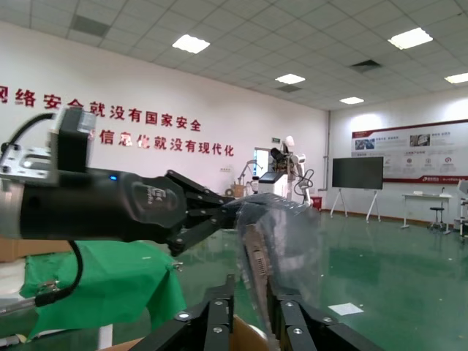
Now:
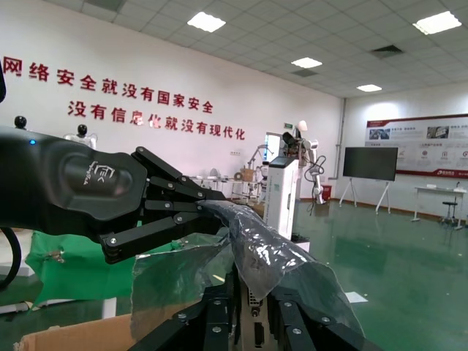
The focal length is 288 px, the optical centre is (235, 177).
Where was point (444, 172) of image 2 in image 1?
[429, 178]
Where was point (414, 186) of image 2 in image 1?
[401, 193]
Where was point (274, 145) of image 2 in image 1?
[263, 160]
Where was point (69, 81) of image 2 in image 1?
[56, 106]
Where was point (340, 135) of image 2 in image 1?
[327, 147]
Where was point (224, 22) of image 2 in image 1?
[208, 43]
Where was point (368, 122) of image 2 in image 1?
[353, 133]
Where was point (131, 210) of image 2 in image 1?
moved
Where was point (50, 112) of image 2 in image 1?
[37, 138]
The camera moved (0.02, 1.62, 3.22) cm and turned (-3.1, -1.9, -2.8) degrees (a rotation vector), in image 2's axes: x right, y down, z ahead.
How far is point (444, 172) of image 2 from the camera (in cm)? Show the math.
In image 1: (429, 178)
Lens distortion: small
With the camera's turn undone = (429, 178) rotated by (3.1, 1.9, 2.8) degrees = (443, 172)
Parallax in x = 443 - 444 = -1 px, too small to triangulate
Estimated depth ≈ 635.1 cm
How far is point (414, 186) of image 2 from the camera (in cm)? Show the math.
In image 1: (401, 193)
Lens distortion: small
With the camera's turn undone = (401, 193) rotated by (3.1, 1.9, 2.8) degrees = (413, 186)
Parallax in x = 413 - 414 = -1 px, too small to triangulate
Estimated depth ≈ 666.4 cm
